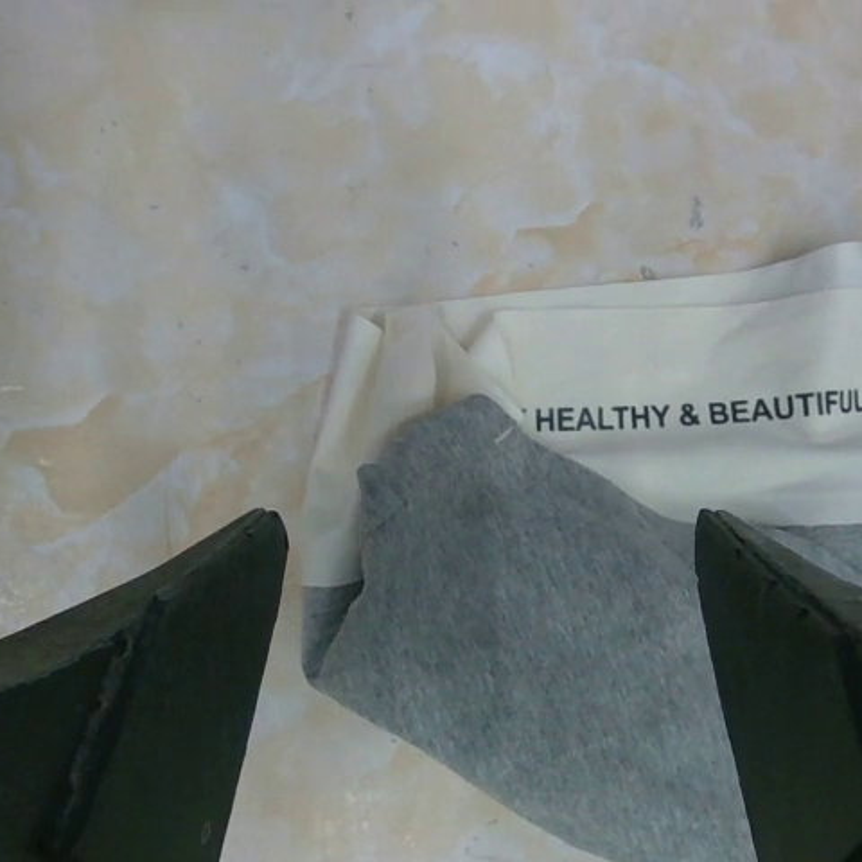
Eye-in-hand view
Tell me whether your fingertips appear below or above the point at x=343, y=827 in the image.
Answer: above
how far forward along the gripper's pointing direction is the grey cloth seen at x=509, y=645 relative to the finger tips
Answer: about 0.7 cm
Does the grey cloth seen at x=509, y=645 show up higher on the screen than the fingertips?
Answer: no
